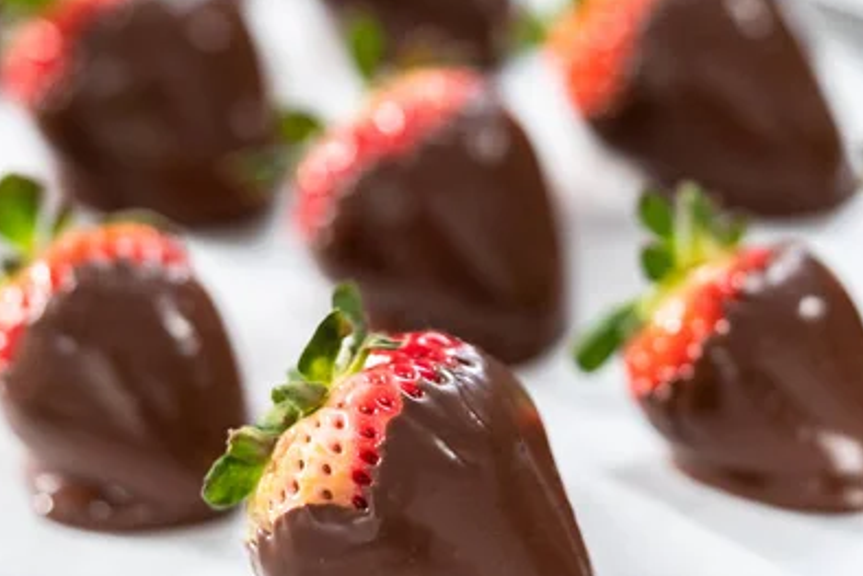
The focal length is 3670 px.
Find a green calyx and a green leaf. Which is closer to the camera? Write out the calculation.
Green calyx: pixel (296, 397), depth ~ 37.3 cm
Green leaf: pixel (16, 211), depth ~ 42.2 cm
Comparison: 37.3 < 42.2
Closer to the camera: green calyx
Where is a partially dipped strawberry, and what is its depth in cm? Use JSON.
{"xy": [417, 524], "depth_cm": 37.0}
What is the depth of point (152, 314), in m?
0.411
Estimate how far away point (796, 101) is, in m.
0.475
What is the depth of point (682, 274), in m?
0.419
